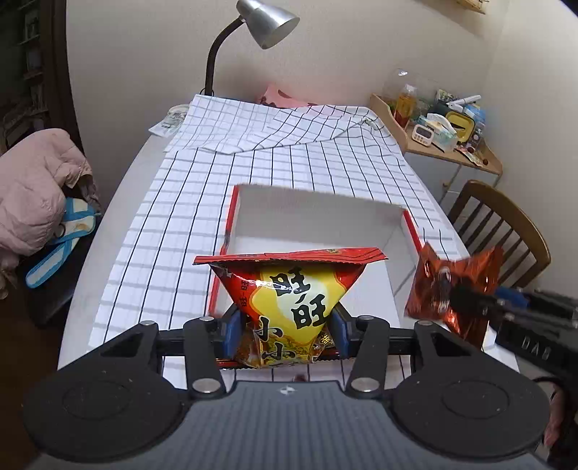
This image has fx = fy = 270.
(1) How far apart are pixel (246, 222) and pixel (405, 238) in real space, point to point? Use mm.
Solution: 261 mm
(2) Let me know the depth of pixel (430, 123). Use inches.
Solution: 33.7 in
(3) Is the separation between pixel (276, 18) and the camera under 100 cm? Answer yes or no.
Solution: yes
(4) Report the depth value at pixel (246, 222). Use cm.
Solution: 44.3 cm
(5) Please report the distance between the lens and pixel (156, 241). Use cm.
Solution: 42.9 cm
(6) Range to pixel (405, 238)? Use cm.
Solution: 40.4 cm
